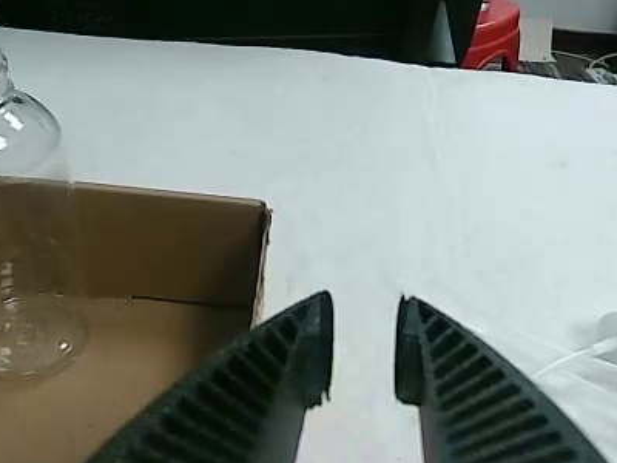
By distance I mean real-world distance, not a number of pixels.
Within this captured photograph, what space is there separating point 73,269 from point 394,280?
0.144m

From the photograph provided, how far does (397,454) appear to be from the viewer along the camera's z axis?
26.6 centimetres

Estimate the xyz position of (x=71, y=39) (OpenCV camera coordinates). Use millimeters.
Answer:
(-168, -137, 514)

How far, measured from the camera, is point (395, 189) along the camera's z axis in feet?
1.274

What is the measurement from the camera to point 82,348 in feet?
0.965

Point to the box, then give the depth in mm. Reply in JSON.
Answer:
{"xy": [141, 246], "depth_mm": 296}

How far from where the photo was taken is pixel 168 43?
0.513m

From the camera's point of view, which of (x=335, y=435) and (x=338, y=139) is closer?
(x=335, y=435)

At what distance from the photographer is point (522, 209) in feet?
1.235

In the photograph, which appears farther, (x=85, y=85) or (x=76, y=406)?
(x=85, y=85)

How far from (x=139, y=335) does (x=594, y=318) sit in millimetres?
204

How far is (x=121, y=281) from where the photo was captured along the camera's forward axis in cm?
31.4

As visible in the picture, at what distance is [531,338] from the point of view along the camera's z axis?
307mm

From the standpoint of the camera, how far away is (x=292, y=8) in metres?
0.577

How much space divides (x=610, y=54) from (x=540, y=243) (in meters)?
1.654

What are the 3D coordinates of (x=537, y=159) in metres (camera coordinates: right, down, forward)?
(0.138, -0.043, 0.411)

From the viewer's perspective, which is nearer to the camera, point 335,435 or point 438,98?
point 335,435

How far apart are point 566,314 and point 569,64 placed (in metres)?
1.611

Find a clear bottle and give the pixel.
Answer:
(0,221)
